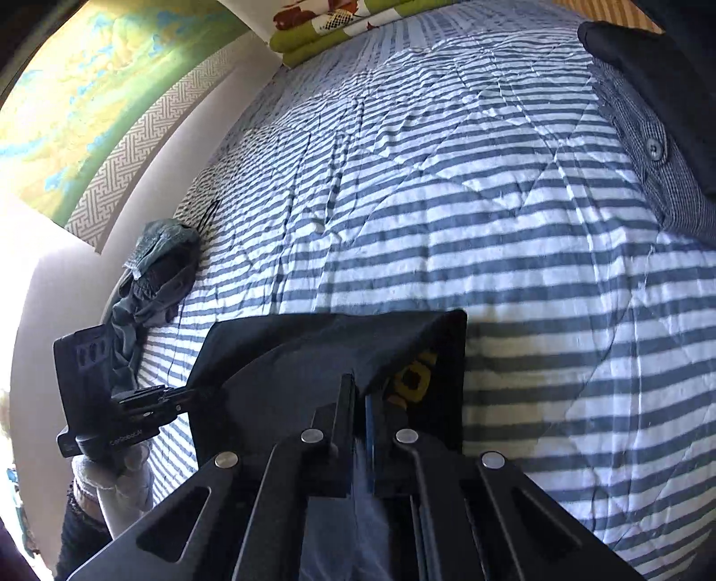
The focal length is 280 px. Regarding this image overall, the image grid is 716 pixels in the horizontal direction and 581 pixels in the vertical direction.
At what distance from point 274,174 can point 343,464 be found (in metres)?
0.432

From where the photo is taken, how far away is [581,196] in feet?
0.438

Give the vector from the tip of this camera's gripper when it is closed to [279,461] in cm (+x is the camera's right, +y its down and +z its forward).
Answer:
(-2.3, 0.7, -6.4)

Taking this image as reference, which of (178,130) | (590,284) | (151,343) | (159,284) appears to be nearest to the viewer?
(590,284)

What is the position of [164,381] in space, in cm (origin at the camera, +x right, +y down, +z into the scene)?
(-33.5, 13.1, 37.6)

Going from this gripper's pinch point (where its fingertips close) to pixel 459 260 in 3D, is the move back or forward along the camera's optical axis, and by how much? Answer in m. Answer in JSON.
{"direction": "forward", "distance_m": 0.049}

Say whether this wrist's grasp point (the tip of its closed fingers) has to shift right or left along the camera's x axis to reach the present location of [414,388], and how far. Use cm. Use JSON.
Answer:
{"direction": "right", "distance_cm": 3.0}

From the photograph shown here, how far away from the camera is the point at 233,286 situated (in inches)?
12.81

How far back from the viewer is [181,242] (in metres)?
0.407

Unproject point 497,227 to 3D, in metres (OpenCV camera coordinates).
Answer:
(0.098, -0.055, 0.168)

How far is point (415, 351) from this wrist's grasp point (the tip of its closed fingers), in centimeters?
3.2

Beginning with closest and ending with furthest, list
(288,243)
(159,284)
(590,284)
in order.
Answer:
(590,284)
(288,243)
(159,284)

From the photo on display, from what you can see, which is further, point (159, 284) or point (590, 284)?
point (159, 284)

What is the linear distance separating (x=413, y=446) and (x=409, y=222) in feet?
0.583

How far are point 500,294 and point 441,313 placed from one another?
42mm

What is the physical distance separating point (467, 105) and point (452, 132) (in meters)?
0.052

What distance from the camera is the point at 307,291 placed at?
249 mm

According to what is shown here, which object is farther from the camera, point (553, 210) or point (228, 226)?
point (228, 226)

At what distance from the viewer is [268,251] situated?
31.2 cm

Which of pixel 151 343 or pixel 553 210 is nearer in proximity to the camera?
pixel 553 210

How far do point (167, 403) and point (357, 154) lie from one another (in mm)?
326

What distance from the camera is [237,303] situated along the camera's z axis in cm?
30.7

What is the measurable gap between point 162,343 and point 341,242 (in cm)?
42.6

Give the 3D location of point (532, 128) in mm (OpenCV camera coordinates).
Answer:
(157, -160, 170)

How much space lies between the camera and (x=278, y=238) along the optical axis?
0.307 metres

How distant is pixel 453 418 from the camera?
14.1 centimetres

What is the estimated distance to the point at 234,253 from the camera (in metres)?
0.361
